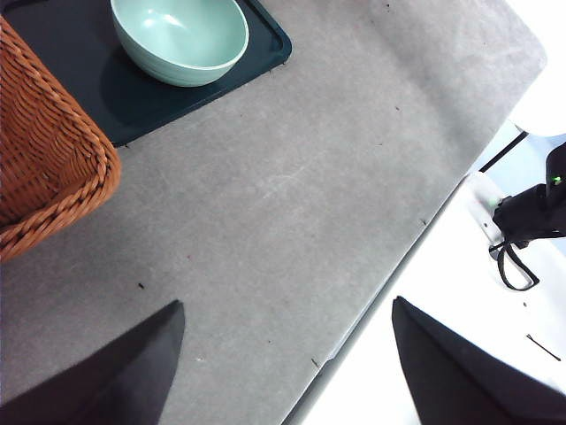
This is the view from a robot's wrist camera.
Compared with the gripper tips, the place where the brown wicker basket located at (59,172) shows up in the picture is higher.
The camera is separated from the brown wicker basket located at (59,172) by 0.294 m.
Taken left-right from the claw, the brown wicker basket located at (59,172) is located 0.168 m left.
